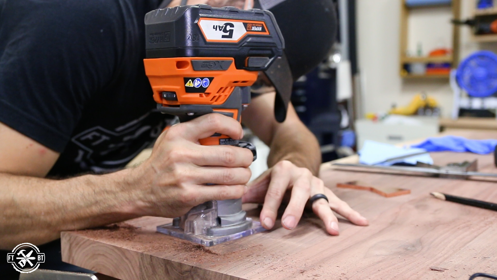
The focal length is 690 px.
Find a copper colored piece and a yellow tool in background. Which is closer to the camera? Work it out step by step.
Copper colored piece: pixel (374, 189), depth ≈ 94.1 cm
Yellow tool in background: pixel (416, 105), depth ≈ 251.8 cm
Compare the depths: 94.1 < 251.8
Answer: copper colored piece
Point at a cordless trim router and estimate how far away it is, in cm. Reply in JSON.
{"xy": [213, 84], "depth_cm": 71.6}
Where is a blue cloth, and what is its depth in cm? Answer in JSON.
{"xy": [389, 152], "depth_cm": 115.3}
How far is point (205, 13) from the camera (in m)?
0.697
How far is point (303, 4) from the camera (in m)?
0.890
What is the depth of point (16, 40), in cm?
81.2
